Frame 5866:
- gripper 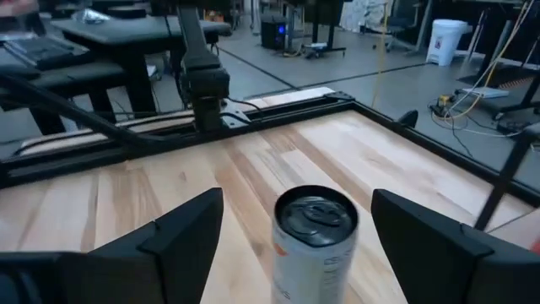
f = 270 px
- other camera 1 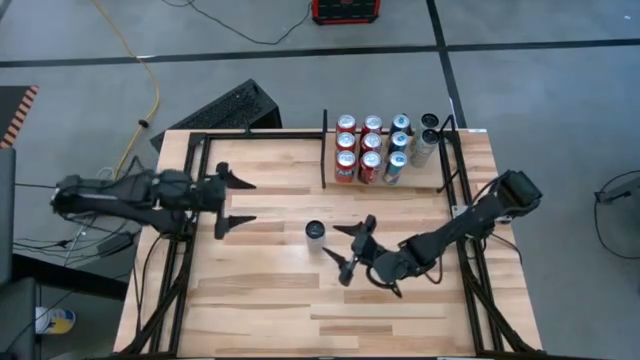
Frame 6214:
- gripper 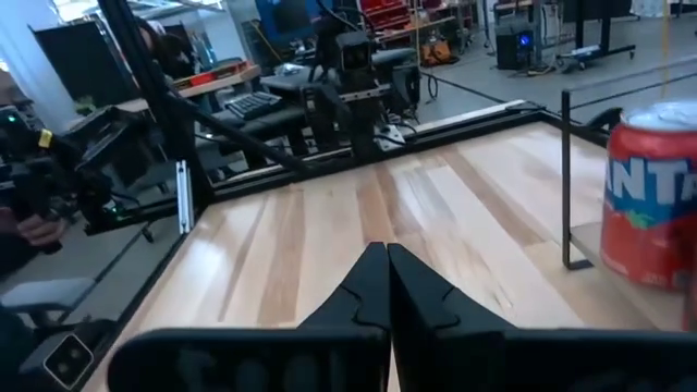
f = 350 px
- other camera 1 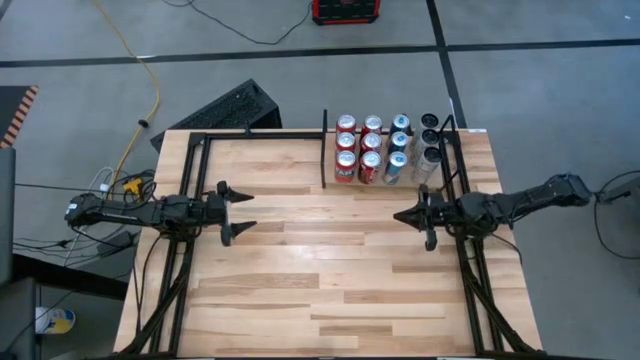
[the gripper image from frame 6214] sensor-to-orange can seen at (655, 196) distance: 22.0 centimeters
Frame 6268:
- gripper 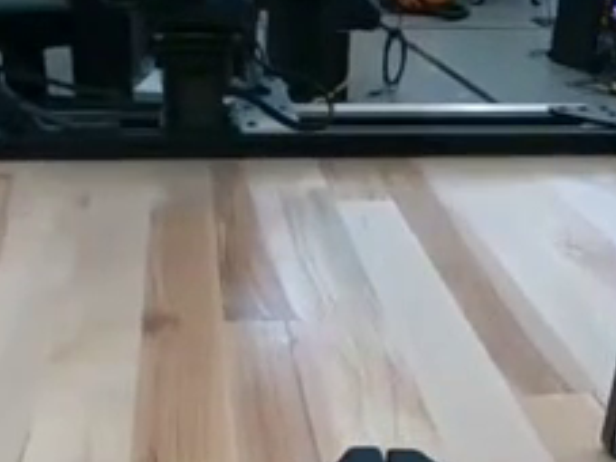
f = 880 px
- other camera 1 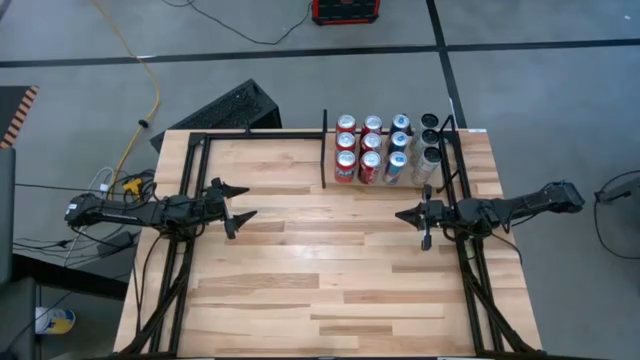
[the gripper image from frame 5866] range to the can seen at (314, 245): 15.4 centimeters
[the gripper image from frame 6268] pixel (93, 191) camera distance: 64.3 centimeters
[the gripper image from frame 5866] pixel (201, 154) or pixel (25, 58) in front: pixel (201, 154)
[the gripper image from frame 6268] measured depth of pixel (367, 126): 76.7 centimeters
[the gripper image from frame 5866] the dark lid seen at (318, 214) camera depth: 16.9 centimeters
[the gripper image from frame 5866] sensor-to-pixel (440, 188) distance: 43.7 centimeters
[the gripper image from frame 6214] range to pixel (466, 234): 44.3 centimeters
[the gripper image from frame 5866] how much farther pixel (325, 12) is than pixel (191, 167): 452.5 centimeters
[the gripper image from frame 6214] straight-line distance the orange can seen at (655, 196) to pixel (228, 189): 72.1 centimeters
